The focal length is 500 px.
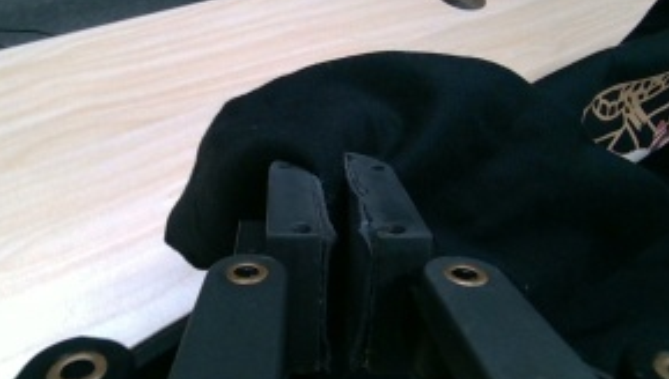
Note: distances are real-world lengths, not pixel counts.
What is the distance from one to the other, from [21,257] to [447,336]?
0.860 ft

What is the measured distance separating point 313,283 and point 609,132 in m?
0.177

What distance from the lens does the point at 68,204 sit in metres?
0.280

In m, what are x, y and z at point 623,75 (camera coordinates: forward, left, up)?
(0.207, -0.113, 0.045)

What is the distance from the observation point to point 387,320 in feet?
0.277

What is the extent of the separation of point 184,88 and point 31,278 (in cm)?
16.7

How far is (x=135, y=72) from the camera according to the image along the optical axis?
0.356 metres

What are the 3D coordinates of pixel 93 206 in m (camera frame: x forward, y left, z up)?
(0.282, 0.141, -0.010)

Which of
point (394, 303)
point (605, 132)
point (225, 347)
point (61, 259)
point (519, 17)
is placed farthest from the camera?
point (519, 17)

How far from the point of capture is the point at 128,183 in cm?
29.6

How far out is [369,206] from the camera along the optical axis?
0.290ft

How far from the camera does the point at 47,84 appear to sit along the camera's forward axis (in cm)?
33.3

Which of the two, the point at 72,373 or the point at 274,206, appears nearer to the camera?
the point at 72,373

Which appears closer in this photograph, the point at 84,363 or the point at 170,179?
the point at 84,363

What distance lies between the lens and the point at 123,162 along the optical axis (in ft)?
1.000

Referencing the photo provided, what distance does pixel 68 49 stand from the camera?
35.8 centimetres

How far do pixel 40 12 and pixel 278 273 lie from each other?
156.5 cm

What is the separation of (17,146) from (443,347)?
31.7 centimetres

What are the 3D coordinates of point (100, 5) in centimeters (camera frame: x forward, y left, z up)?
(137.4, 67.7, 53.3)

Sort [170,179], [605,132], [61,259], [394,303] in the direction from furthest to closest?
1. [170,179]
2. [61,259]
3. [605,132]
4. [394,303]

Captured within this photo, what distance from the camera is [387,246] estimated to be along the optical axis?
3.16 inches

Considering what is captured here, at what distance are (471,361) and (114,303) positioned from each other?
0.233m
